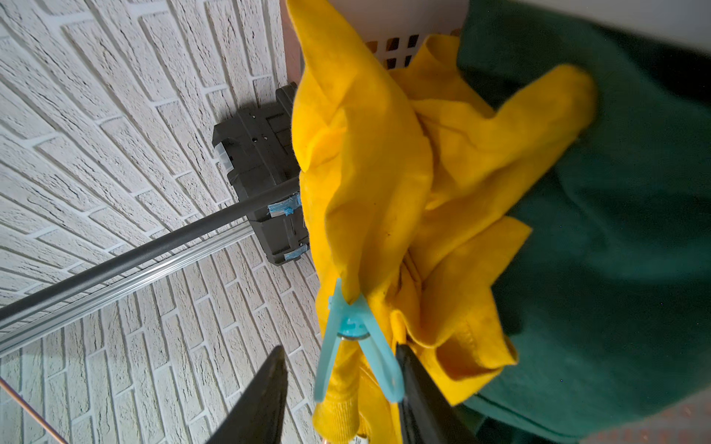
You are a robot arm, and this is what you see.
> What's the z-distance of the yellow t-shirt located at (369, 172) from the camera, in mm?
The camera is separated from the yellow t-shirt located at (369, 172) by 88mm.
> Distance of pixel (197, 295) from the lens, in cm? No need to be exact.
In camera coordinates, pixel (197, 295) has a depth of 78cm.
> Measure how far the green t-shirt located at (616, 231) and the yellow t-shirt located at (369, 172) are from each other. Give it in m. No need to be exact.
The Euclidean distance from the green t-shirt located at (616, 231) to the yellow t-shirt located at (369, 172) measures 0.08m.
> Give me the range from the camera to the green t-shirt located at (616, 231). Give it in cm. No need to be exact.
Along the camera's viewing axis, the green t-shirt located at (616, 231) is 8cm out.
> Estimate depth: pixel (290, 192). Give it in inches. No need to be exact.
In camera coordinates, pixel (290, 192) has a depth of 16in.
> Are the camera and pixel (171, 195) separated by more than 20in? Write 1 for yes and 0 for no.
1
